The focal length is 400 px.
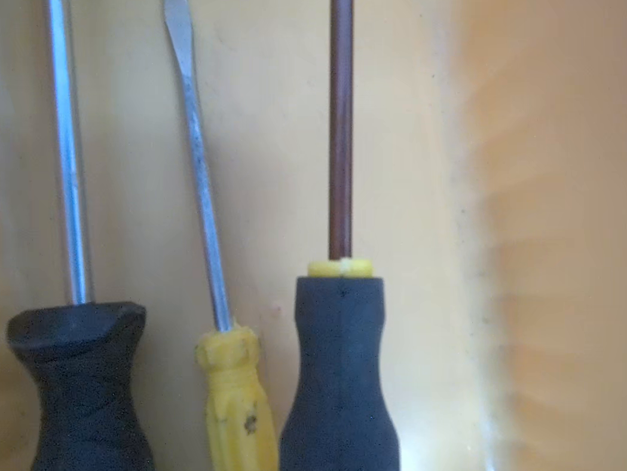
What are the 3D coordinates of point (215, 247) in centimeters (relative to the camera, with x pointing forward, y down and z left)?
(12.1, 0.4, 2.9)

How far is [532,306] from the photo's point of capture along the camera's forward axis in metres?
0.114

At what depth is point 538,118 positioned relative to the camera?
108mm

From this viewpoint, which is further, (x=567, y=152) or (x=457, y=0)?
(x=457, y=0)

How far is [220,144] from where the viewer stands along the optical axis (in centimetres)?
12.4

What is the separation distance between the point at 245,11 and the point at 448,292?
104 millimetres

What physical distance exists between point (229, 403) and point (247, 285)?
1.26 inches

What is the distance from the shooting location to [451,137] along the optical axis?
134 millimetres

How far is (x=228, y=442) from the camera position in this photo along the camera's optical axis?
0.104 m

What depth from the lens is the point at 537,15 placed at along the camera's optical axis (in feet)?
0.346

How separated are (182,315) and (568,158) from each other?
112mm

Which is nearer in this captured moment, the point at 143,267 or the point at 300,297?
the point at 300,297

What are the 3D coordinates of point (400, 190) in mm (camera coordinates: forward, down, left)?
(132, -13, -29)

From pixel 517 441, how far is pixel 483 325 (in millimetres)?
37

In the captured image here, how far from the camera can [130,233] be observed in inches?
4.65

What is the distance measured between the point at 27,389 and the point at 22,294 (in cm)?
2.4

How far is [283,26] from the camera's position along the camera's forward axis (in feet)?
0.427

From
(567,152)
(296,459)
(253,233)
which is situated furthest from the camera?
(253,233)

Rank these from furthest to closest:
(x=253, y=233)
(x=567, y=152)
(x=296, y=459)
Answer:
1. (x=253, y=233)
2. (x=567, y=152)
3. (x=296, y=459)

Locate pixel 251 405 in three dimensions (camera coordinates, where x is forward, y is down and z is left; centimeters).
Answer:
(10.7, 4.3, 1.6)

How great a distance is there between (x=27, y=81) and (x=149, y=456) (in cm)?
9.8

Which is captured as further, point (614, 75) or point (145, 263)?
point (145, 263)

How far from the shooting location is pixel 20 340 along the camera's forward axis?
91mm
